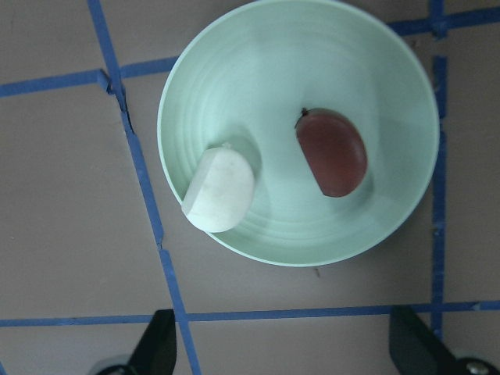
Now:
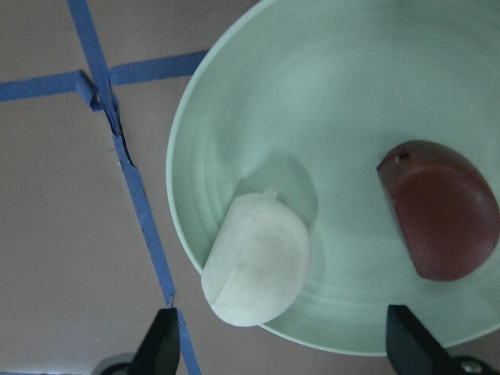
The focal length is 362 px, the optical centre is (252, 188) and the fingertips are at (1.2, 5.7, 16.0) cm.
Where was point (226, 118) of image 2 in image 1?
[196, 97]
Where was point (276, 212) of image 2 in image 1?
[229, 153]
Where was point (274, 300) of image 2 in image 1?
[229, 212]
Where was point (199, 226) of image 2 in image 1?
[180, 172]
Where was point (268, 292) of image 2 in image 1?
[224, 206]
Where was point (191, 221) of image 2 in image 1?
[174, 168]
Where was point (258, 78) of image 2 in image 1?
[216, 71]
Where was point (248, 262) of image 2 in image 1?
[211, 184]
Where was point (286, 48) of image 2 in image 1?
[232, 52]
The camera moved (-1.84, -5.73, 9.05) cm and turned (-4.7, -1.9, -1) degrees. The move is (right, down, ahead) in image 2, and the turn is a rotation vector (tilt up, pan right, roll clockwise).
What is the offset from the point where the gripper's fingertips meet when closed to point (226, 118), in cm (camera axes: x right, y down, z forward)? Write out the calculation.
Same point in image 1: (196, 97)
Lens distortion: small
Without the rotation = (196, 97) rotated by (4.7, 1.9, 1) degrees = (209, 64)
Shift in y = 64 − 118 = -54 px
Pixels from centre = 64 − 188 = -124 px
Depth = (focal length × move down − pixels from centre × move ahead) / shift = (362 × (-5.73) − (-124) × 9.05) / (-54) = (-2074.26 − (-1122.2)) / (-54) = -952.06 / (-54) = 17.6 cm
Right of the camera = (x − centre x) × depth / focal length = (226 − 252) × 17.6 / 362 = -1.3 cm
Down from the camera = (y − centre y) × depth / focal length = (118 − 188) × 17.6 / 362 = -3.4 cm
From the fingertips = (right, down, depth) − fingertips = (-1.3, -3.4, 17.6) − (1.2, 5.7, 16.0) = (-2.5, -9.1, 1.6) cm
Between the fingers? no
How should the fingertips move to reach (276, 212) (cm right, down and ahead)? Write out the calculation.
Same point in image 1: (229, 153)
Lens distortion: small
Without the rotation = (229, 153) rotated by (4.7, 1.9, 1) degrees = (242, 122)
Shift in y = 122 − 212 = -90 px
Pixels from centre = 122 − 188 = -66 px
Depth = (focal length × move down − pixels from centre × move ahead) / shift = (362 × (-5.73) − (-66) × 9.05) / (-90) = (-2074.26 − (-597.3)) / (-90) = -1476.96 / (-90) = 16.4 cm
Right of the camera = (x − centre x) × depth / focal length = (276 − 252) × 16.4 / 362 = 1.1 cm
Down from the camera = (y − centre y) × depth / focal length = (212 − 188) × 16.4 / 362 = 1.1 cm
From the fingertips = (right, down, depth) − fingertips = (1.1, 1.1, 16.4) − (1.2, 5.7, 16.0) = (-0.1, -4.6, 0.4) cm
Between the fingers? no
